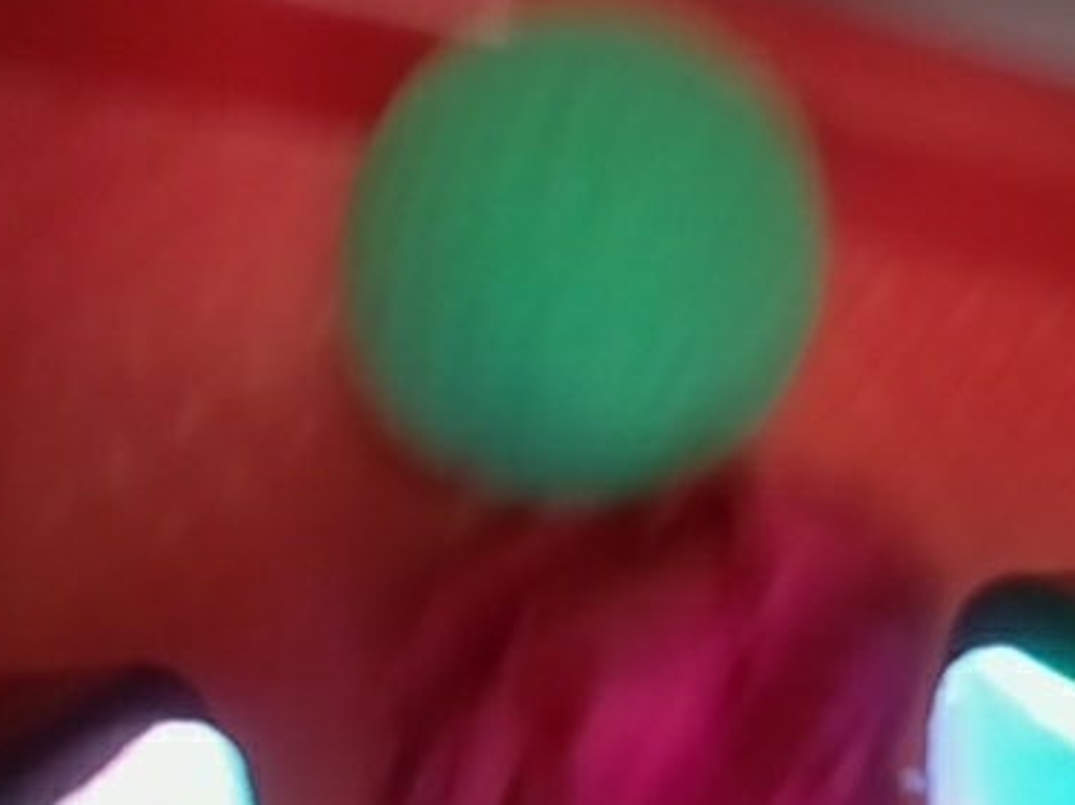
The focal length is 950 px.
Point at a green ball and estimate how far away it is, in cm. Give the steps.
Position in the image: (583, 230)
Opposite edges: (584, 12), (584, 499)
Size in the image = 499 - 12 = 487 px
True size ~ 3.8 cm
Depth = focal length * true size / size in the image = 950 * 3.8 / 487 = 7.4 cm
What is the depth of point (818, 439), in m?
0.11
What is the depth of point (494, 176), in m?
0.07
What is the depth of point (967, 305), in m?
0.11
